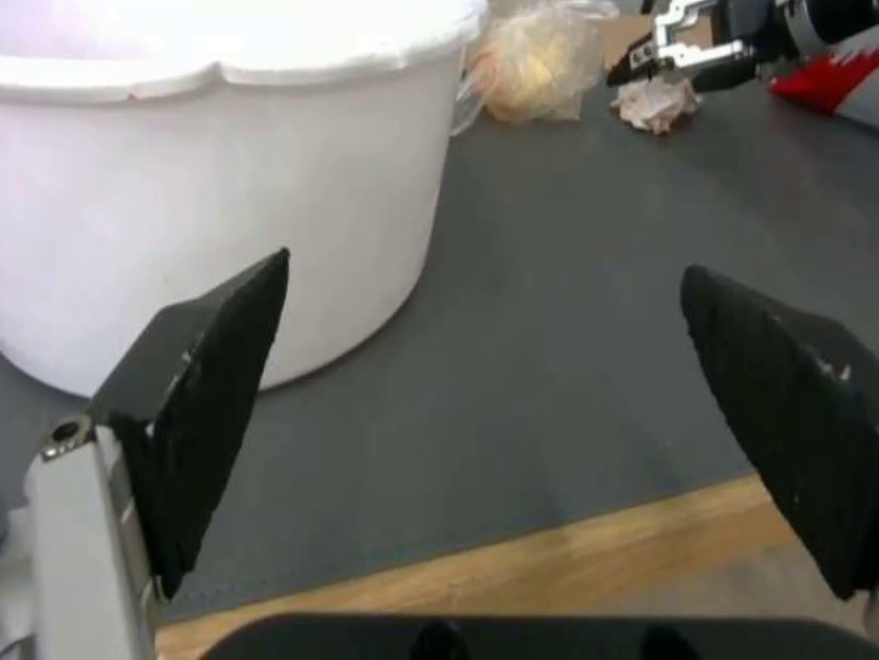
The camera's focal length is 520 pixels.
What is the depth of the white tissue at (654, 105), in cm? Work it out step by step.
Actual size: about 6.5 cm
Endpoints: (619, 115), (697, 95)
Size in pixels = sqrt((697 - 619)^2 + (115 - 95)^2) = 81 px
Depth = focal length * actual size / size in pixels = 520 * 6.5 / 81 = 41.7 cm
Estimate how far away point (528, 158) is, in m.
0.361
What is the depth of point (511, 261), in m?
0.265
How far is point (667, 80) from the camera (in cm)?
42.2
